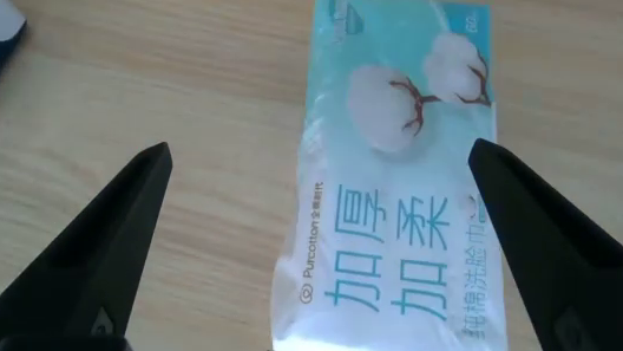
Q1. Depth comparison between the pack at [392, 252] and the spot at [270, 206]: which is farther? Tell me briefly.
A1. It's the spot at [270, 206].

Q2. How far does the spot at [545, 280] lie from the point of view of this shot? Roughly is fine. Tell me briefly.
A2. Looks like 9 cm.

Q3. The spot at [255, 199] vs the spot at [427, 150], which is nearer the lens? Tell me briefly.
A3. I'd say the spot at [427, 150].

